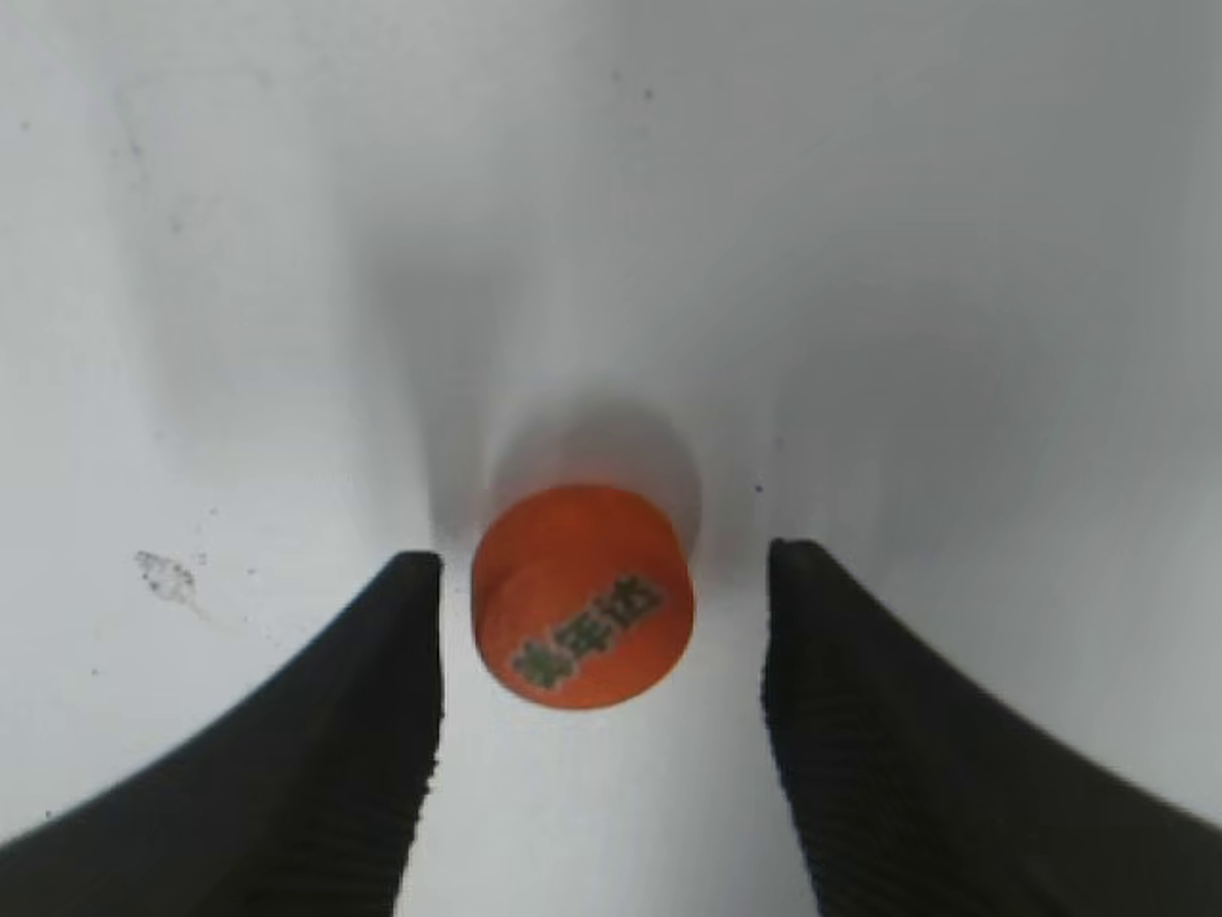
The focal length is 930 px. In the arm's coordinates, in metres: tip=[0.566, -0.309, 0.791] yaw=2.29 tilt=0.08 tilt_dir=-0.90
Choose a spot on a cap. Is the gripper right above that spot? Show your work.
Cap: at (583, 619)
Spot straight below the gripper: (606, 620)
Gap right in the image ≈ -0.002 m
Gap up in the image ≈ 0.005 m
Image right, in the arm's axes = (cos(yaw), sin(yaw)) = (cos(2.29), sin(2.29)) = (-0.659, 0.752)
Image up, in the arm's axes = (-sin(yaw), cos(yaw)) = (-0.752, -0.659)
Move = gap right × image right + gap up × image up = -0.002 × (-0.659, 0.752) + 0.005 × (-0.752, -0.659) = (-0.002, -0.005) m
New position = tip + move = (0.566, -0.309) + (-0.002, -0.005) = (0.564, -0.314) m
Length of the move = √((-0.002)² + (-0.005)²) = 0.005 m
Lined up (within 0.02 m)? 0.005 < 0.02, so yes
